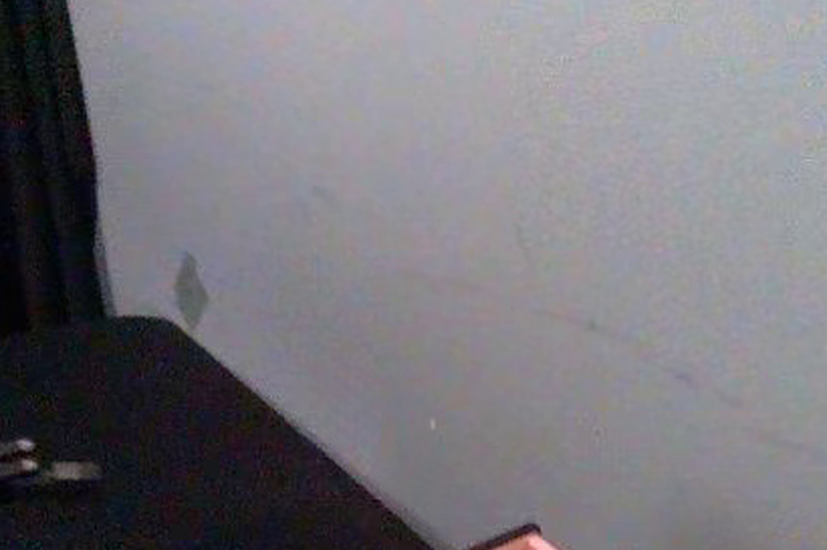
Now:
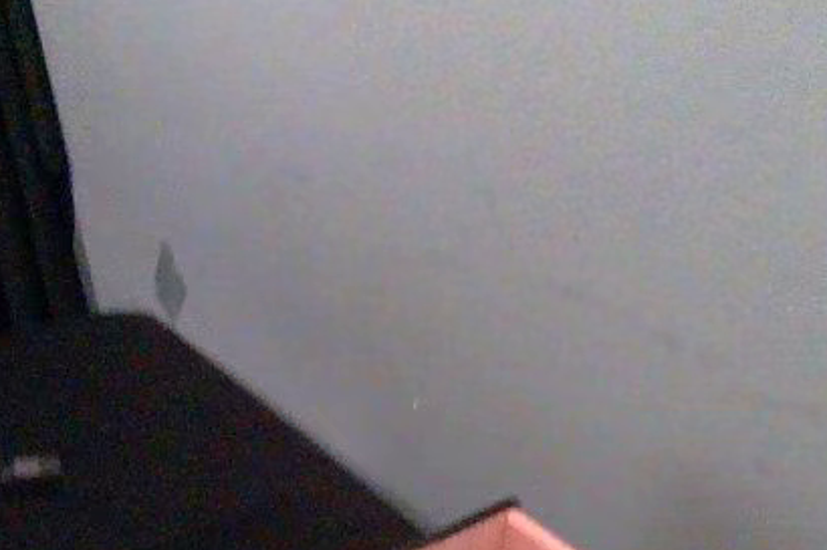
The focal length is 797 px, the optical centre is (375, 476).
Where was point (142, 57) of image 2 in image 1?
[175, 71]
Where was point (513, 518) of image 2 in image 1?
[533, 543]
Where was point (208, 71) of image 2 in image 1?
[242, 90]
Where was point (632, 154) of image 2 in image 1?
[659, 201]
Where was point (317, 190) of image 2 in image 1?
[347, 212]
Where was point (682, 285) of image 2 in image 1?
[702, 327]
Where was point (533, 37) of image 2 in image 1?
[568, 84]
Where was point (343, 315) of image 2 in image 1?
[367, 333]
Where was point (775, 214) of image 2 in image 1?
[794, 267]
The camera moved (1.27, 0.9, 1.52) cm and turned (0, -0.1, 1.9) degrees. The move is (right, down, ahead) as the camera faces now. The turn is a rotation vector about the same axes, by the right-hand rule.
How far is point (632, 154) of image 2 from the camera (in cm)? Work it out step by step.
In image 1: (659, 201)
Lens distortion: small
Corrected for the turn = (659, 201) rotated by (0, 0.1, -1.9) degrees = (651, 192)
Disparity in y = 192 - 154 = 38 px
Pixels from centre = 192 - 476 = -284 px
Depth = (focal length · move down - pixels from centre · move ahead) / disparity = (797 · 0.9 - (-284) · 1.52) / 38 = (717.3 - (-431.68)) / 38 = 1148.98 / 38 = 30.2 cm
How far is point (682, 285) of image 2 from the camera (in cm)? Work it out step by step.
In image 1: (702, 327)
Lens distortion: small
Corrected for the turn = (702, 327) rotated by (0, 0.1, -1.9) degrees = (699, 316)
Disparity in y = 316 - 285 = 31 px
Pixels from centre = 316 - 476 = -160 px
Depth = (focal length · move down - pixels from centre · move ahead) / disparity = (797 · 0.9 - (-160) · 1.52) / 31 = (717.3 - (-243.2)) / 31 = 960.5 / 31 = 31.0 cm
